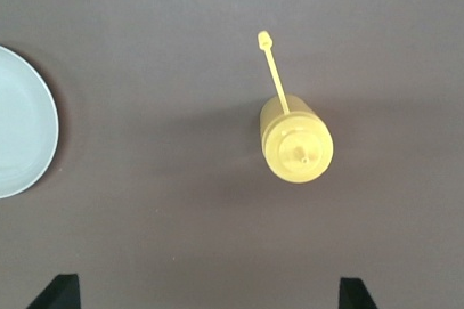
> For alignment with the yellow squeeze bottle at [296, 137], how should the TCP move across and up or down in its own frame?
right 6.0 centimeters, then up 2.6 centimeters
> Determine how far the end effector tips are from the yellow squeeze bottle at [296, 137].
23.0 centimeters
